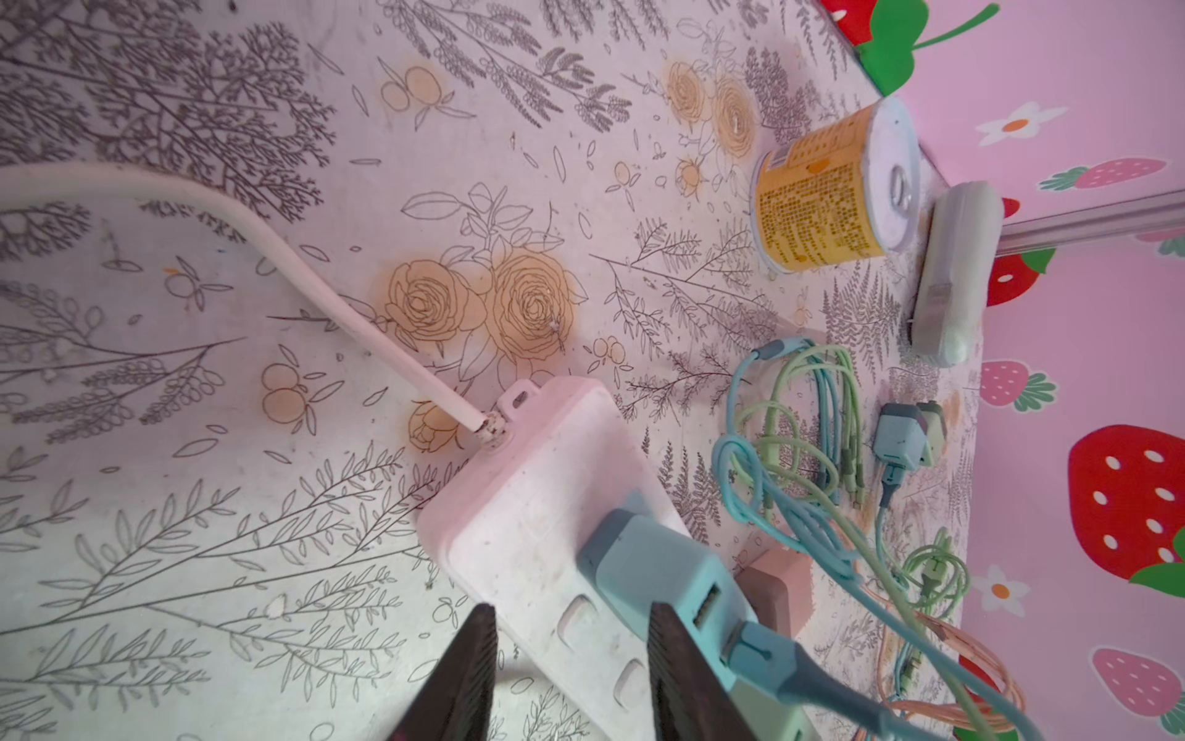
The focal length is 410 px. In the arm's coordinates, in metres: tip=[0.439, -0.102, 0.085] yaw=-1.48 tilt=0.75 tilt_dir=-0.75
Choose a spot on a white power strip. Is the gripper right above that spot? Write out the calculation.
White power strip: at (508, 526)
Spot straight below the gripper: (493, 566)
Offset right in the picture: about 0.005 m
Offset up in the picture: about 0.011 m
Picture right, in the arm's axes = (cos(yaw), sin(yaw)) = (cos(-1.48), sin(-1.48)) = (0.091, -0.996)
Picture up, in the arm's axes = (-sin(yaw), cos(yaw)) = (0.996, 0.091)
Move = offset right * picture right + offset up * picture up = 0.005 * (0.091, -0.996) + 0.011 * (0.996, 0.091) = (0.011, -0.004) m
Goal = tip + move = (0.439, -0.102) + (0.011, -0.004) = (0.450, -0.106) m
Length of the move = sqrt(0.011^2 + (-0.004)^2) = 0.012 m
Lined up (within 0.02 m)? 0.012 < 0.02, so yes
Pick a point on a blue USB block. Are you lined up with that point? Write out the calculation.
Blue USB block: at (644, 564)
Spot straight below the gripper: (493, 566)
Offset right in the picture: about 0.036 m
Offset up in the picture: about 0.001 m
Picture right, in the arm's axes = (cos(yaw), sin(yaw)) = (cos(-1.48), sin(-1.48)) = (0.091, -0.996)
Picture up, in the arm's axes = (-sin(yaw), cos(yaw)) = (0.996, 0.091)
Move = offset right * picture right + offset up * picture up = 0.036 * (0.091, -0.996) + 0.001 * (0.996, 0.091) = (0.004, -0.036) m
Goal = tip + move = (0.439, -0.102) + (0.004, -0.036) = (0.443, -0.138) m
Length of the move = sqrt(0.004^2 + (-0.036)^2) = 0.036 m
Lined up (within 0.02 m)? 0.036 >= 0.02, so no
